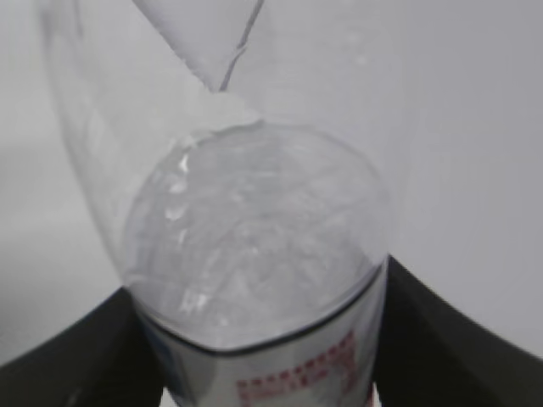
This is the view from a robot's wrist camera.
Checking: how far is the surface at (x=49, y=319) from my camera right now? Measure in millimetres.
236 millimetres.

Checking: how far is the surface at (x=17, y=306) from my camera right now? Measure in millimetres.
234 millimetres.

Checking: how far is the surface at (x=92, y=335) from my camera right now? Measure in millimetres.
76 millimetres.

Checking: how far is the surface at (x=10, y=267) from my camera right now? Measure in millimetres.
248 millimetres.

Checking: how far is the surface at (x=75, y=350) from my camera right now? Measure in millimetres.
71 millimetres.

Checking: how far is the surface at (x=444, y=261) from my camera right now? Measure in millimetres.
347 millimetres.

